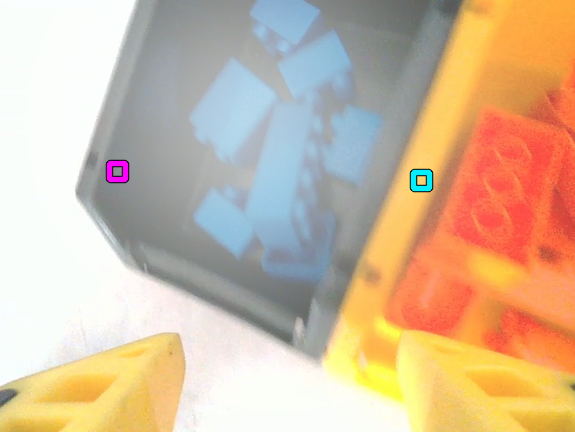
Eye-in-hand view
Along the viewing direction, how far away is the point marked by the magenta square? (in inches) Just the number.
6.2
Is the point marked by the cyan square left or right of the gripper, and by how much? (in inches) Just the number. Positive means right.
1.6
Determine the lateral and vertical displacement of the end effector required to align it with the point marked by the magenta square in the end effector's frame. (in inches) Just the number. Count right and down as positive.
(-3.0, -0.8)
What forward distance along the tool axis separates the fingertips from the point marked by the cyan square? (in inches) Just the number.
1.4
